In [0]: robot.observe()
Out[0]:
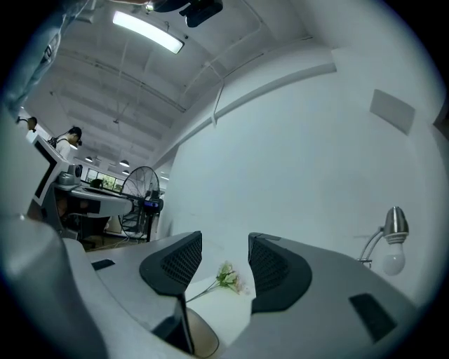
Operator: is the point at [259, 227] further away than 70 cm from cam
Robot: no
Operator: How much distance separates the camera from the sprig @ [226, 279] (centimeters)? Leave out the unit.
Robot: 38.1
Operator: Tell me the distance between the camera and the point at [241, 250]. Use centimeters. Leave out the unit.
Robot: 48.4
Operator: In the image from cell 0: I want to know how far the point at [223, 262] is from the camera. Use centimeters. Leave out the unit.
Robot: 51.8
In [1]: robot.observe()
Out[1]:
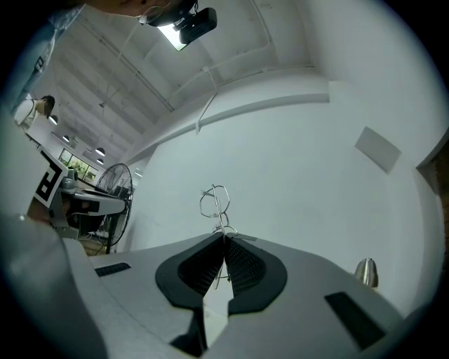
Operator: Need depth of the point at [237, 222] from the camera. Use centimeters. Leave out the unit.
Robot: 46.2
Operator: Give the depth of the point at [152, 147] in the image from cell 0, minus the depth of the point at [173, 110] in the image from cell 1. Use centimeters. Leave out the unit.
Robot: 224.6
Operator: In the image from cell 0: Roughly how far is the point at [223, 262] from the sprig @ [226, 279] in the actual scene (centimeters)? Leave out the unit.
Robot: 14.0
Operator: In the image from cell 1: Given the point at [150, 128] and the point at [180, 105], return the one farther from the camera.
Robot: point at [150, 128]
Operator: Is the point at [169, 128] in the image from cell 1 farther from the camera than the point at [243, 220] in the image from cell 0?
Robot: yes
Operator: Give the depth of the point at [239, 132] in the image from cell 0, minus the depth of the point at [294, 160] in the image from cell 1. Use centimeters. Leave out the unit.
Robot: 31.3
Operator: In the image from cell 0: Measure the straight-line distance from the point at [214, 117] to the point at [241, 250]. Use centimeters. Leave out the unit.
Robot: 125.0
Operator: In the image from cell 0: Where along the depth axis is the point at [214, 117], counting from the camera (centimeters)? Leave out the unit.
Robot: 108.6
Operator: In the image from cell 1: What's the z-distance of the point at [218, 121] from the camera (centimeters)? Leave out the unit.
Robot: 97.2
